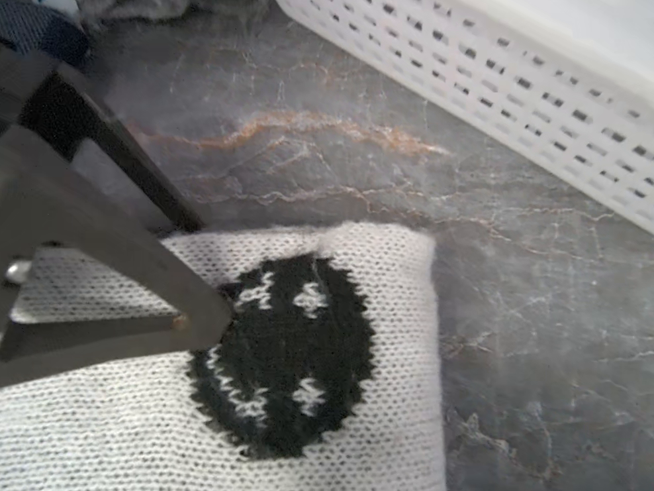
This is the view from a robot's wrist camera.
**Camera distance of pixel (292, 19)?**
241 millimeters.

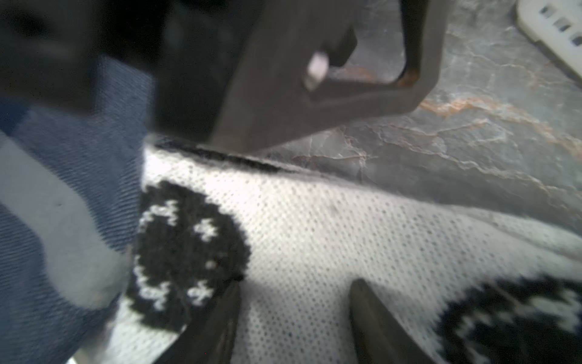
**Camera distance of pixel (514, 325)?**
70 millimeters.

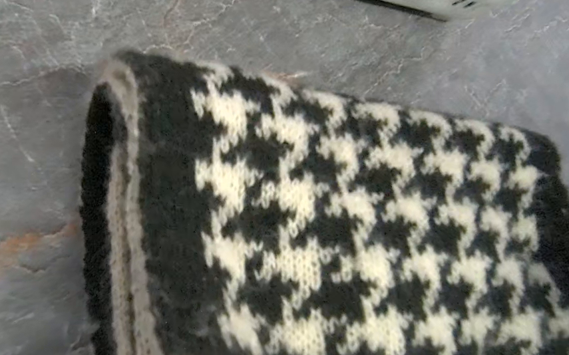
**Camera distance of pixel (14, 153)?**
134 millimeters.

